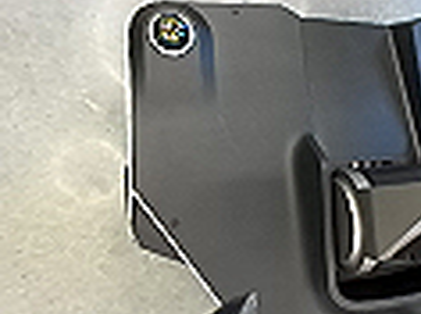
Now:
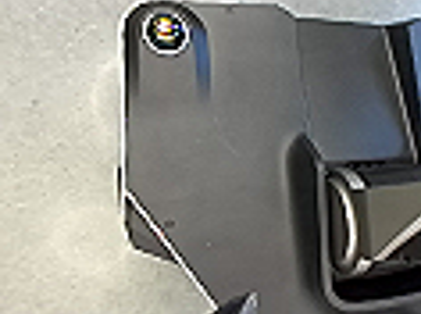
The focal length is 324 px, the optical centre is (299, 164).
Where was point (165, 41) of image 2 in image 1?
[170, 41]
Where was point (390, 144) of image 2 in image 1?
[394, 143]
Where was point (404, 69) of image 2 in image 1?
[408, 68]
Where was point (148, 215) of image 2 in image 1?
[154, 214]
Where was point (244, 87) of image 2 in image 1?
[249, 87]
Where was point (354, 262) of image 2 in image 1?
[359, 262]
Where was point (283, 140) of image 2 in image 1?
[288, 140]
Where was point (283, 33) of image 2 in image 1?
[287, 33]
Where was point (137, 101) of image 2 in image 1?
[143, 101]
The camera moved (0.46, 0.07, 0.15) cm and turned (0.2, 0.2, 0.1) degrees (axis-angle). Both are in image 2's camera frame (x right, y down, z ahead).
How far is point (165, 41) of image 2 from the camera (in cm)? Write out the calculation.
Match in image 1: (170, 41)
Lens distortion: small
With the camera's turn undone = (170, 41) rotated by (-0.2, -0.2, -0.1) degrees = (169, 42)
Disparity in x = 169 − 165 = 4 px, too small to triangulate
Depth ≈ 38.7 cm
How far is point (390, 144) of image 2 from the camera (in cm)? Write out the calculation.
Match in image 1: (394, 143)
Lens distortion: small
With the camera's turn undone = (394, 143) rotated by (-0.2, -0.2, -0.1) degrees = (393, 144)
Disparity in x = 393 − 390 = 3 px, too small to triangulate
Depth ≈ 51.8 cm
